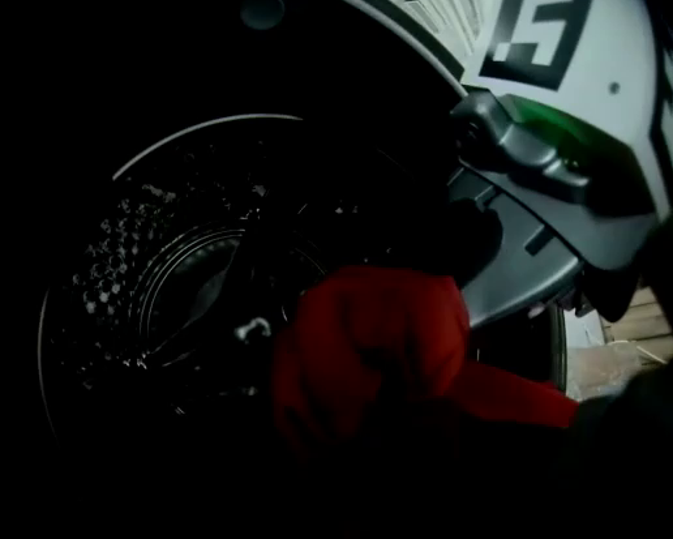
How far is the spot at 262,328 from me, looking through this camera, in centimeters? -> 42.1 cm
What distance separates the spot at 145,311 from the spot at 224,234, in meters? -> 0.242 m
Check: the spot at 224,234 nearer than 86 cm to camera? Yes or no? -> yes
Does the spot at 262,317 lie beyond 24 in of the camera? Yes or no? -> no
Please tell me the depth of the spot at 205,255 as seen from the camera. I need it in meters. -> 0.383 m
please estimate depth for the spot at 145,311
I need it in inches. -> 10.9 in
